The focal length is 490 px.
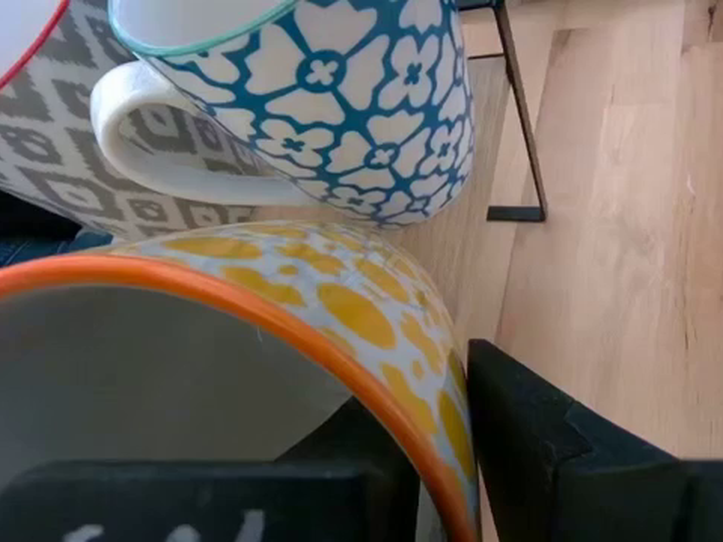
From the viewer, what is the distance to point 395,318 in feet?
0.295

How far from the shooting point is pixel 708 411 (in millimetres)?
243

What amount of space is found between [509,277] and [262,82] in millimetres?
245

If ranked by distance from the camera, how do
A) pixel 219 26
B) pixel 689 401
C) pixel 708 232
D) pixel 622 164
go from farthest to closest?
pixel 622 164 → pixel 708 232 → pixel 689 401 → pixel 219 26

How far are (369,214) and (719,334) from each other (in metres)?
0.223

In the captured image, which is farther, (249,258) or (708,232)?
(708,232)

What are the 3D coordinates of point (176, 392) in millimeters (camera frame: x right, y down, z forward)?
(-49, 33, 135)

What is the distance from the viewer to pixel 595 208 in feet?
1.029

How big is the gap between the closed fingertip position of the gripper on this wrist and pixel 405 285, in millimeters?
19

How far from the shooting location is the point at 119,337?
0.388 ft

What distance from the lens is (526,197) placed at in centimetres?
33.8

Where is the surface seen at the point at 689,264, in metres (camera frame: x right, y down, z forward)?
(0.196, -0.004, 0.275)

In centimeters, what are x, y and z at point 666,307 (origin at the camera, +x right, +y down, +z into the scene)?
(18.0, 2.2, 27.1)

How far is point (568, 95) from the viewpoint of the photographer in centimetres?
35.8

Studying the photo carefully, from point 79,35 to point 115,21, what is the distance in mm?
37

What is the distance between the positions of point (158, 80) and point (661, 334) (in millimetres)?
278

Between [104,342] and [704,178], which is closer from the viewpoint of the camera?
[104,342]

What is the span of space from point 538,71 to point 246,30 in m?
0.339

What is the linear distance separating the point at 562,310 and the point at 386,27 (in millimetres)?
237

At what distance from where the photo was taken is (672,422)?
24.8cm

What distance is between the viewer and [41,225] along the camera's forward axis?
2.198ft

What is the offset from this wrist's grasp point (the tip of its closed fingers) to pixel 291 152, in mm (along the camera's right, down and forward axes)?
(-39, -52, 29)

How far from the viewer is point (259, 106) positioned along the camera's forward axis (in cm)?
12.1

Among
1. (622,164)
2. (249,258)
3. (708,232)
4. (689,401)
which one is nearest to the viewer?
(249,258)

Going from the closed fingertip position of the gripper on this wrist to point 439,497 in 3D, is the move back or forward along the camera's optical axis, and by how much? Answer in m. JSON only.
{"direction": "back", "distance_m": 0.041}

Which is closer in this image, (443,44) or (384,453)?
(384,453)

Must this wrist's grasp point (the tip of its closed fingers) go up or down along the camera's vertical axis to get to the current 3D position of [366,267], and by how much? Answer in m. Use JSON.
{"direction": "up", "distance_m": 0.020}
